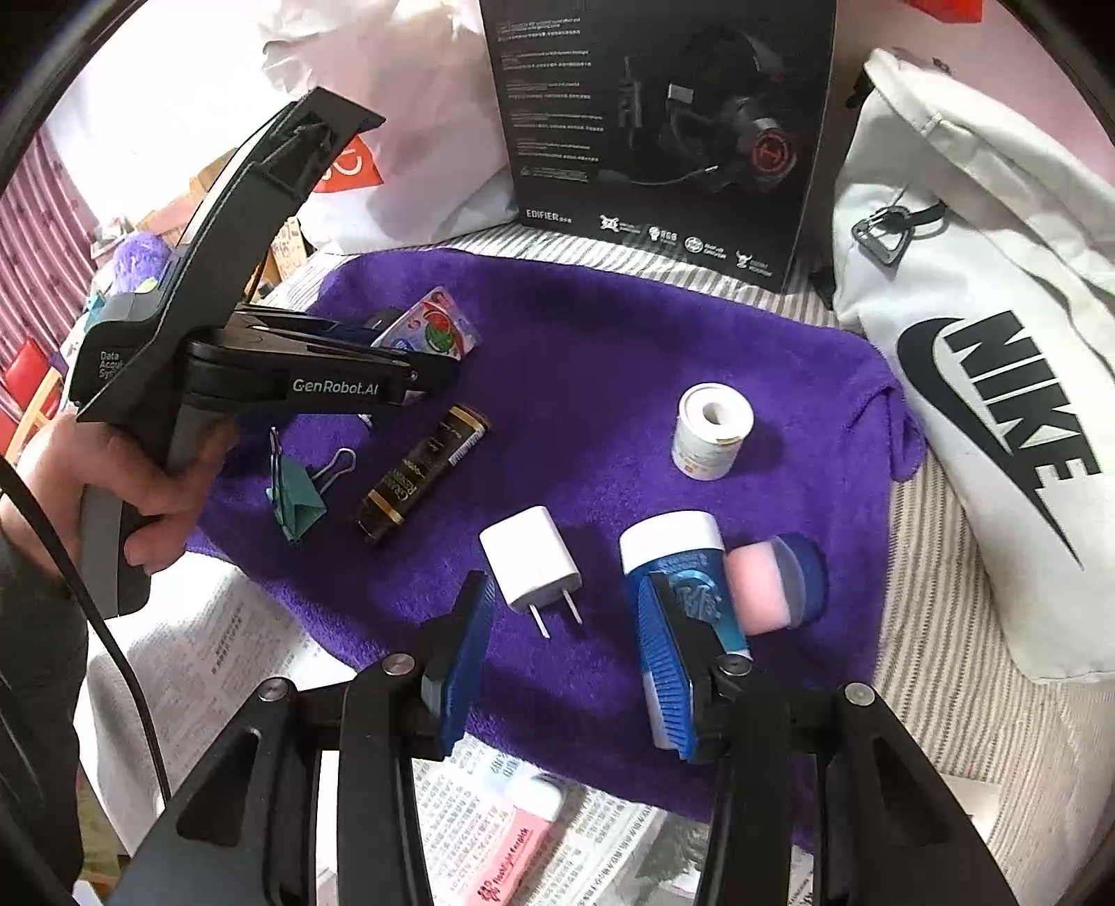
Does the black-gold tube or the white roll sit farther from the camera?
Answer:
black-gold tube
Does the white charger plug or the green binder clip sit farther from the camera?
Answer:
green binder clip
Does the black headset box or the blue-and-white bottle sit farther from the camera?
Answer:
black headset box
